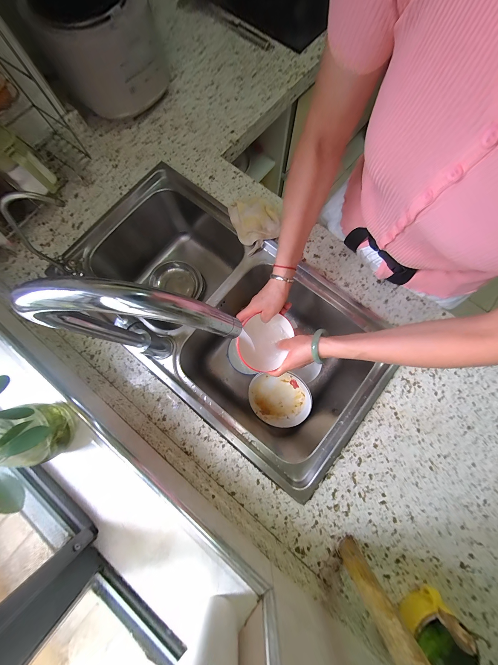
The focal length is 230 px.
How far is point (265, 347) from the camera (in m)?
0.463
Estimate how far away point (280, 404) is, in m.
0.608
